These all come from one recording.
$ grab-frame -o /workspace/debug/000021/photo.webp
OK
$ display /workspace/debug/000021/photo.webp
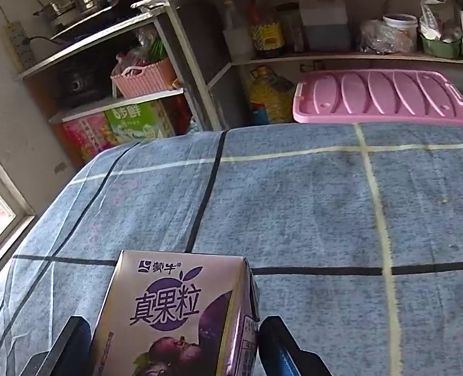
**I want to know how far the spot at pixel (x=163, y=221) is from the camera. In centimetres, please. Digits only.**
32.6

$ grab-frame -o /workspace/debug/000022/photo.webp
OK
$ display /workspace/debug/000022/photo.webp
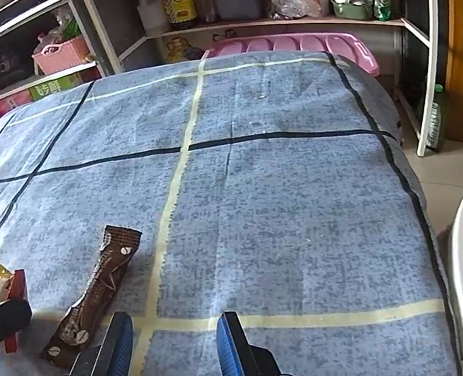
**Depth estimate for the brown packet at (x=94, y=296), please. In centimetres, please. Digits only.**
16.4

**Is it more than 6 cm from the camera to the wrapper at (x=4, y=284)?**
yes

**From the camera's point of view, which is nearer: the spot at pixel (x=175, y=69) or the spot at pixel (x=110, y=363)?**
spot at pixel (x=110, y=363)

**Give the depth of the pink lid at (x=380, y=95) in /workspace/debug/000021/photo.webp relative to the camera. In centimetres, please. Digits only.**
87.1

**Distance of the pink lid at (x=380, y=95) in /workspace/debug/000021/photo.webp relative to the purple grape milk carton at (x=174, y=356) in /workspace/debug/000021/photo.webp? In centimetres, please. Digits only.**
96.7

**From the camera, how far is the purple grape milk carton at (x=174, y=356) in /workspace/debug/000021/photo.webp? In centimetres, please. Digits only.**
9.0

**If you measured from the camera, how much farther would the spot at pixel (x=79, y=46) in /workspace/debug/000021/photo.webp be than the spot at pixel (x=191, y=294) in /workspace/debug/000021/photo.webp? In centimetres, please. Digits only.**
83.2

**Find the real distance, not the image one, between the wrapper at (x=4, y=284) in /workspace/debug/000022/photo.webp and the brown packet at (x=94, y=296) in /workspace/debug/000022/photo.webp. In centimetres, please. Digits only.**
5.6

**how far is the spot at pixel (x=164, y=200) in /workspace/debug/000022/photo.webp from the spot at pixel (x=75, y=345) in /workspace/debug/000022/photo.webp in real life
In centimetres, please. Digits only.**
11.5

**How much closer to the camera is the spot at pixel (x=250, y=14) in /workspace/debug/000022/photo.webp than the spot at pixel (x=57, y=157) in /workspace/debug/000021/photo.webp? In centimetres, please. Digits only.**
23.2

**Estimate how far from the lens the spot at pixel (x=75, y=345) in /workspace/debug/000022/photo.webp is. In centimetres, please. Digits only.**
14.5

